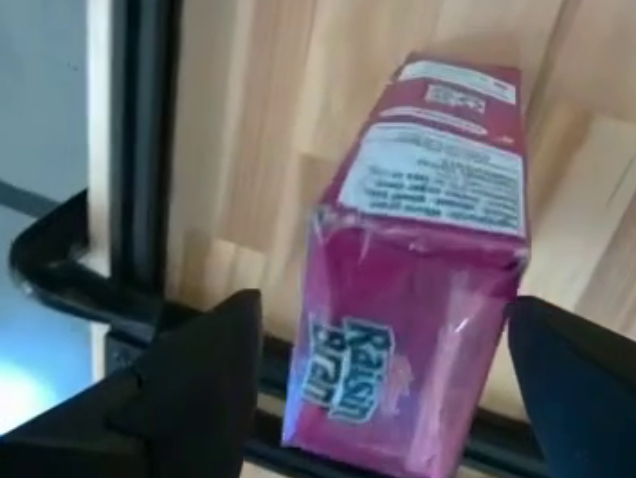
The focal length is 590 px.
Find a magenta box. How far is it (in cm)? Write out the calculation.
Location: (418, 273)
Endpoints: (308, 230), (516, 291)
Apparent size = √((516 - 308)² + (291 - 230)²) = 217 px
True size ≈ 3.9 cm
Distance from the camera = focal length × true size / apparent size = 590 × 3.9 / 217 = 10.6 cm
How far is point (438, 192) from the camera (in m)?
0.11
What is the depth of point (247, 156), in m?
0.25
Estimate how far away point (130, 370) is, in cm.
7.3
